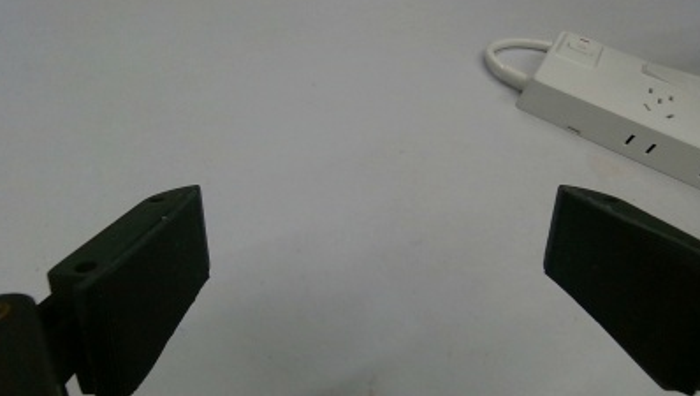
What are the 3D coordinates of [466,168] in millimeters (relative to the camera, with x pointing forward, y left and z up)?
(222, -68, 17)

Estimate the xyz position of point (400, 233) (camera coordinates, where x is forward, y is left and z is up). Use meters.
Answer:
(0.188, -0.025, -0.017)

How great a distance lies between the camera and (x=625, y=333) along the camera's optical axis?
0.077 meters

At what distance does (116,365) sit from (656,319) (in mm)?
97

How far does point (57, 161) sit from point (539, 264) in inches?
9.63

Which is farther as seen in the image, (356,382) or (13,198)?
(13,198)

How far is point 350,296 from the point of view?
0.540ft

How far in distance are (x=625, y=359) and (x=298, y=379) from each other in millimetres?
139

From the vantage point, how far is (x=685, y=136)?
0.228 m

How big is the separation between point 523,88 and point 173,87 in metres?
0.237

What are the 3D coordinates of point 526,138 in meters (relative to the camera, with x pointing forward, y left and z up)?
(0.246, -0.115, 0.039)

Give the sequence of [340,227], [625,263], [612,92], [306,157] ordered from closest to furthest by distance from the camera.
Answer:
[625,263], [340,227], [306,157], [612,92]

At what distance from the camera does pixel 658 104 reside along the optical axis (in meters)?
0.246

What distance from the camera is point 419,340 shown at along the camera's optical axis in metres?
0.156

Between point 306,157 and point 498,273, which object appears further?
point 306,157

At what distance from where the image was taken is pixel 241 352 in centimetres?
14.5

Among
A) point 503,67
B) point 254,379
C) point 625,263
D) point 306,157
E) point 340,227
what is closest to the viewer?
point 625,263

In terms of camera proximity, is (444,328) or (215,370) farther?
(444,328)

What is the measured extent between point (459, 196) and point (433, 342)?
8.4cm

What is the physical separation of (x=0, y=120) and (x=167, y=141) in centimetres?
8.7

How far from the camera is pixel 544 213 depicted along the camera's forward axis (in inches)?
8.18

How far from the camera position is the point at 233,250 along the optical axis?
17.1 centimetres

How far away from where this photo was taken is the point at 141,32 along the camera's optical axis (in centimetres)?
26.9
